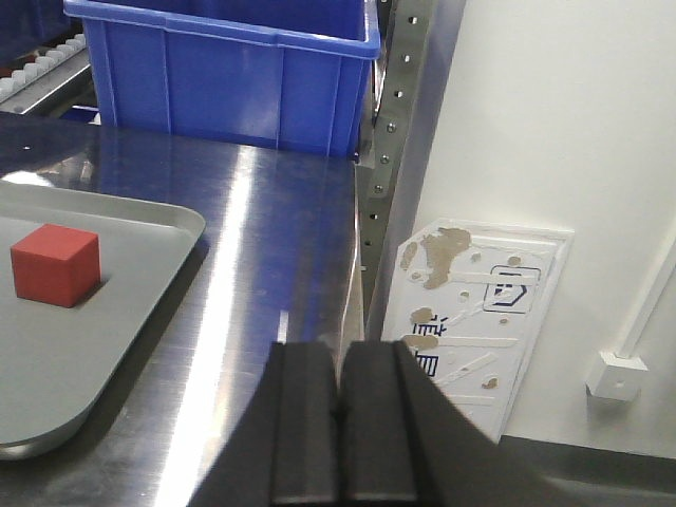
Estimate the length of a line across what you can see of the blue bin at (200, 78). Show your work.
Actual span ≈ 31.4 cm
Edges: (94, 78), (367, 78)
Span in pixels = 367 − 94 = 273 px
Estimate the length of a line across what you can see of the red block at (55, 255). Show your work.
Actual span ≈ 4.9 cm
Edges: (55, 225), (55, 304)
Span in pixels = 304 − 225 = 79 px
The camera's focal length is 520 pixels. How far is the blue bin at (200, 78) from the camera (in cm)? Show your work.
Distance from the camera = focal length × actual span / span in pixels = 520 × 31.4 / 273 = 59.8 cm
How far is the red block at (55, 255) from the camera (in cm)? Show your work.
Distance from the camera = focal length × actual span / span in pixels = 520 × 4.9 / 79 = 32.3 cm
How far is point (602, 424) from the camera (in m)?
1.086
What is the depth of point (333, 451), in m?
0.081
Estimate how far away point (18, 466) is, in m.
0.231
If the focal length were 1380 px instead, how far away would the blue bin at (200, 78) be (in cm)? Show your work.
Distance from the camera = focal length × actual span / span in pixels = 1380 × 31.4 / 273 = 158.7 cm
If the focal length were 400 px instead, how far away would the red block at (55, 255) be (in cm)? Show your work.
Distance from the camera = focal length × actual span / span in pixels = 400 × 4.9 / 79 = 24.8 cm
